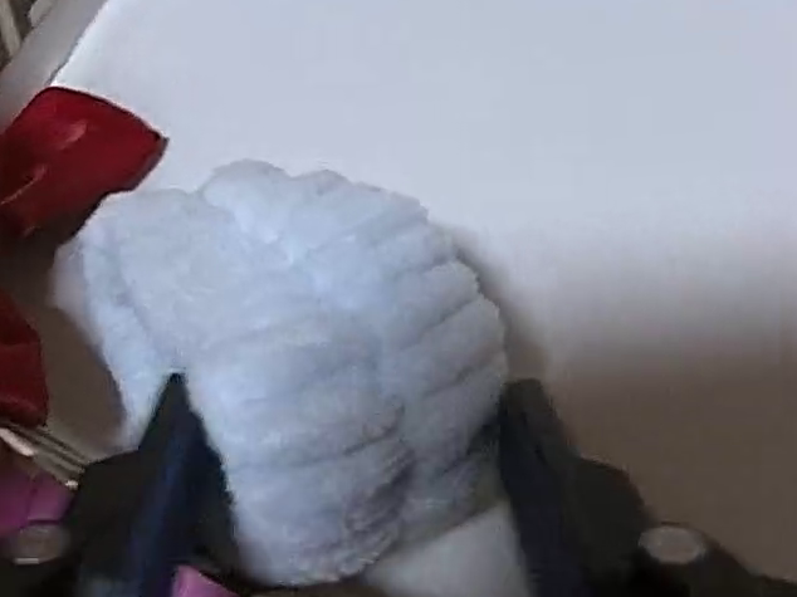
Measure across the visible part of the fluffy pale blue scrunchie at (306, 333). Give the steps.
Physical span ≈ 7.2 cm
Edge pixels: (213, 172), (396, 556)
Apparent span = √((396 − 213)² + (556 − 172)²) = 425 px
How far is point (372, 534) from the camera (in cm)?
10.8
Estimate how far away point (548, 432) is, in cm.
10.1
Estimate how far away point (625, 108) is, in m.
0.16
